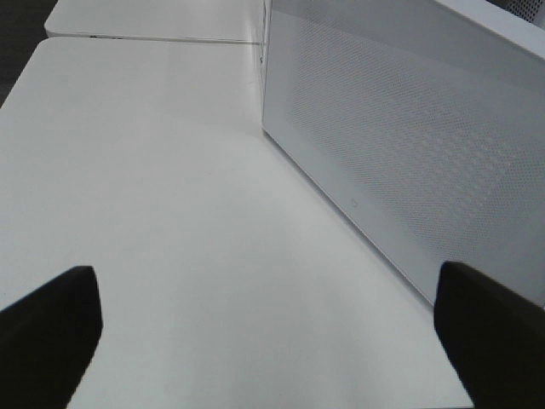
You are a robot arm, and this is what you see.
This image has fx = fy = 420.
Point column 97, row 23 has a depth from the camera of 28.0 inches.
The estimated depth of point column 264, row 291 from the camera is 15.3 inches.
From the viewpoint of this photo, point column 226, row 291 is 15.3 inches away.
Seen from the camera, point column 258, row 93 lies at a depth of 23.6 inches.
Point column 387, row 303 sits 15.2 inches from the camera.
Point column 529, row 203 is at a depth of 10.4 inches.
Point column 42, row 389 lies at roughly 3.6 inches from the camera.
